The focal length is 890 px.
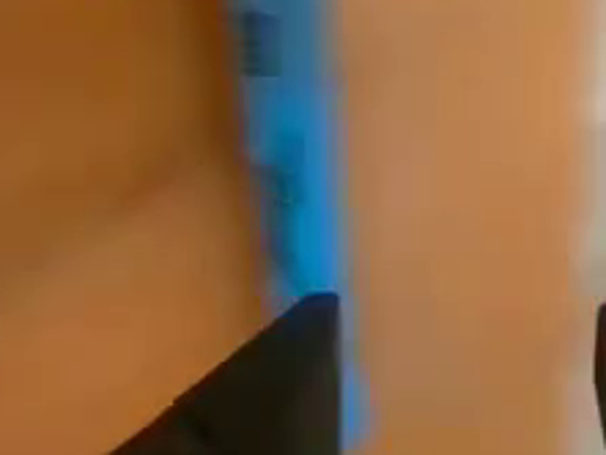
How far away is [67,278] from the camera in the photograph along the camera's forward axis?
0.164 m

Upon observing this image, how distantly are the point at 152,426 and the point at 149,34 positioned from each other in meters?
0.093

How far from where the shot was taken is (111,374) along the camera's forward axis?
178mm

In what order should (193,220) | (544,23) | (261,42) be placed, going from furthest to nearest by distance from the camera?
1. (544,23)
2. (193,220)
3. (261,42)

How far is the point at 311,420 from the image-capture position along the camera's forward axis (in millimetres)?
82

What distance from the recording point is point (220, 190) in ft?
0.564

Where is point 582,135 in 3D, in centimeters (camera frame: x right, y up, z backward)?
(7.1, 2.3, -21.7)

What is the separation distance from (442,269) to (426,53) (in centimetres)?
5.6

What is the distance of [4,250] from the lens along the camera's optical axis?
0.156 meters

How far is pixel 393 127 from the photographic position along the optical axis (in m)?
0.187

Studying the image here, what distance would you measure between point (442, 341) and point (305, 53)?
0.339ft

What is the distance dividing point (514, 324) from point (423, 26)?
0.305 feet

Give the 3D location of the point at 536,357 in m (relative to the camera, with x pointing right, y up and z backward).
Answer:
(0.066, -0.036, -0.246)

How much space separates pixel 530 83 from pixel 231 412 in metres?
0.146

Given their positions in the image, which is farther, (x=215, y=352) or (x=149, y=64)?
(x=215, y=352)

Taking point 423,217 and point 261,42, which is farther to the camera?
point 423,217

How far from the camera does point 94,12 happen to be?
146 mm

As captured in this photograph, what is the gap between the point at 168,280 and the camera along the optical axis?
0.574 ft

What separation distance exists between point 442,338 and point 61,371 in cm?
9.5

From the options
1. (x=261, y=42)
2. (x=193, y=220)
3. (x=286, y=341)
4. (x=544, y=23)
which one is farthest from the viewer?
(x=544, y=23)

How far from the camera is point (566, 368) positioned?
256 millimetres

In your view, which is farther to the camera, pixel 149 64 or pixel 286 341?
pixel 149 64

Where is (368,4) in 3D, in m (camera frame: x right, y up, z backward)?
(0.013, 0.044, -0.171)
